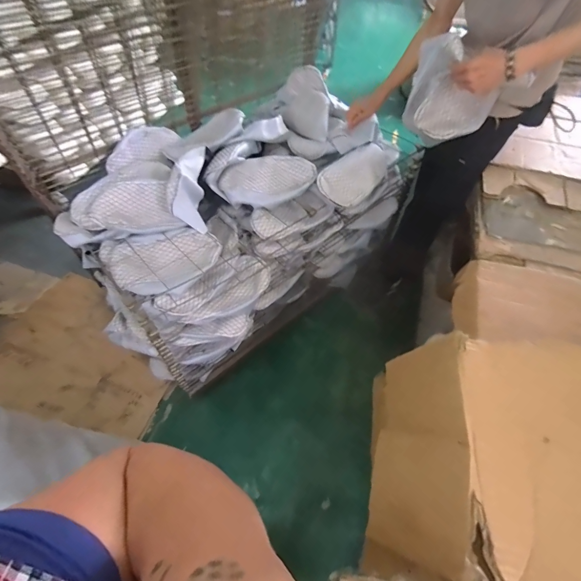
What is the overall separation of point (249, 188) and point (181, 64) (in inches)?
18.30

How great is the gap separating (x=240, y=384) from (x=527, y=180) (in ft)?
3.88

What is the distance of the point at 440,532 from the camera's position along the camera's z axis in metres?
0.57

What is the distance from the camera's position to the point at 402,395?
0.77m

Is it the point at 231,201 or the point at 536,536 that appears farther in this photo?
the point at 231,201

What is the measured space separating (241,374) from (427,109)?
3.532ft

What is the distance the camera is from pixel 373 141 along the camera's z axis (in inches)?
44.90

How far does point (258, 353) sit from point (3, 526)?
1180 millimetres

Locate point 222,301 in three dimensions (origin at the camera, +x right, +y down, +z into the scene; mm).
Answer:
(-202, 33, 1000)

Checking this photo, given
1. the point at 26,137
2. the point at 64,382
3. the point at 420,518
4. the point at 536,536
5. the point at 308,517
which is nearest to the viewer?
the point at 536,536

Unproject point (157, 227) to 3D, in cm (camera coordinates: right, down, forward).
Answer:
(-37.5, -17.8, 95.6)

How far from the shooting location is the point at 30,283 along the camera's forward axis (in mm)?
1563

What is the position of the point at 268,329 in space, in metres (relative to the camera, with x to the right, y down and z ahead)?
(-0.087, 0.156, 1.354)

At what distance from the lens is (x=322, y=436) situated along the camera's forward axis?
1261mm

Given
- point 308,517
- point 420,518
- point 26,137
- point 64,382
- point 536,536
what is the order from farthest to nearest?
point 64,382, point 308,517, point 26,137, point 420,518, point 536,536

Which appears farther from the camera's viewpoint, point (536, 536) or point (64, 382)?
point (64, 382)

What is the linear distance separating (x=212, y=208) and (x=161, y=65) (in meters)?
0.47

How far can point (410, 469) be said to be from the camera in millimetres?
673

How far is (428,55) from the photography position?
0.84 m

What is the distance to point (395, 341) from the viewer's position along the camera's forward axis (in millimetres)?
1408

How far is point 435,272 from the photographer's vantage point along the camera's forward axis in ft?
4.92

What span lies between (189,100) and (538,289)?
122.6cm

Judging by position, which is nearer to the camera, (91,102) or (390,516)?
(390,516)
